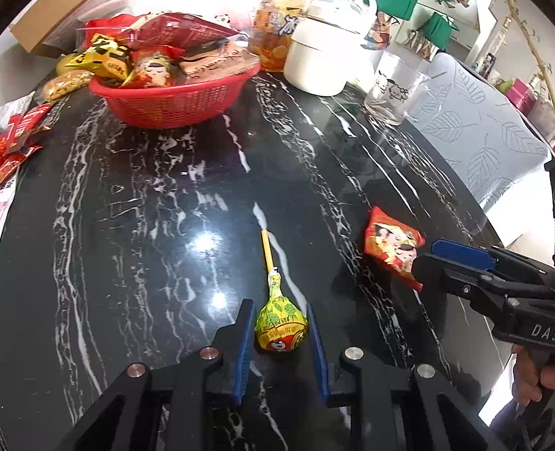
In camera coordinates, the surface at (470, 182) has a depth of 47 cm.
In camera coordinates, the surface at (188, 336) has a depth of 11 cm.
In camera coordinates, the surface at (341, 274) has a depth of 16 cm.
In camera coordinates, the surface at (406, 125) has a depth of 37 cm.
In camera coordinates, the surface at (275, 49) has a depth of 32 cm.
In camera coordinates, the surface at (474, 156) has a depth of 46 cm.
